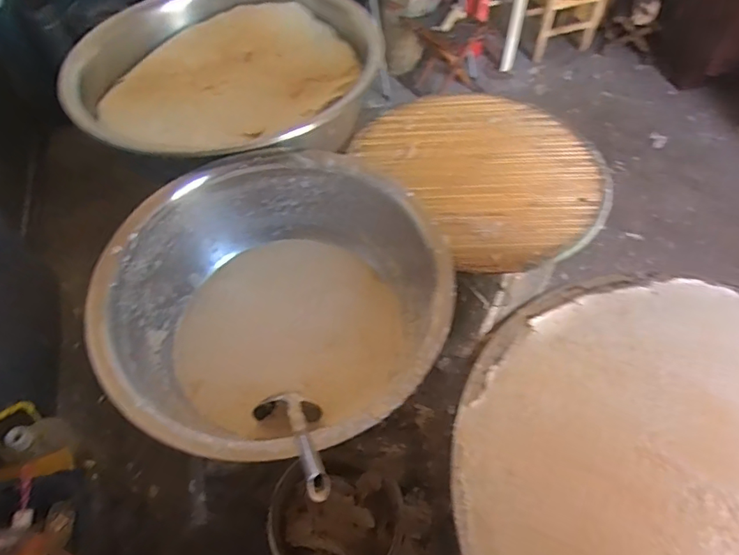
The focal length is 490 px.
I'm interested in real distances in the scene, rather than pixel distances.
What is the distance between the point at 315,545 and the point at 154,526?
42.3cm

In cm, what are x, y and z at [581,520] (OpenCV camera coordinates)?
(22.6, 25.9, 52.9)

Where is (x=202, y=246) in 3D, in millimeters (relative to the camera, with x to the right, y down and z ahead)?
(-325, -61, 947)

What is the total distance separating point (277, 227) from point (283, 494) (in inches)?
22.28

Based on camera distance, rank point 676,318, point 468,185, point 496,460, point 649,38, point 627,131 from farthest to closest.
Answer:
point 649,38 → point 627,131 → point 468,185 → point 676,318 → point 496,460

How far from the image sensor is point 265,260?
991mm

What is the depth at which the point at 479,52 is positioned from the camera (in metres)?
2.41

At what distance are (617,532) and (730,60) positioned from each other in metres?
2.33

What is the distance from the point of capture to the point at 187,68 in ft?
3.88

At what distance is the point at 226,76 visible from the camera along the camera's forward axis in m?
1.17

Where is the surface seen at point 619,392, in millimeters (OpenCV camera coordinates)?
(309, 142, 613)

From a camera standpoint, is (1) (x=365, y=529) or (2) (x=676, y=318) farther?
(1) (x=365, y=529)

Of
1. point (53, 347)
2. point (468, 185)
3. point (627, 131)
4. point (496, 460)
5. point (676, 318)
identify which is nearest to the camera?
point (496, 460)

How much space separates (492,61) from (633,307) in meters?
2.12

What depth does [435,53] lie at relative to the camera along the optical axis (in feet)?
7.01

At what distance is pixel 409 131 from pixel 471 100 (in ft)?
0.83

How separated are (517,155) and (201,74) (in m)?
0.79

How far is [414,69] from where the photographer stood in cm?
218.8

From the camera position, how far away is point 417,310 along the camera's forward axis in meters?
0.88

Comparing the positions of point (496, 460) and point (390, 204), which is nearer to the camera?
point (496, 460)

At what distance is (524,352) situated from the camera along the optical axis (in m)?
0.66

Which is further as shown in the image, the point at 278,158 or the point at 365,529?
the point at 365,529

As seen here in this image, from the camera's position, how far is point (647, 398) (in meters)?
0.61
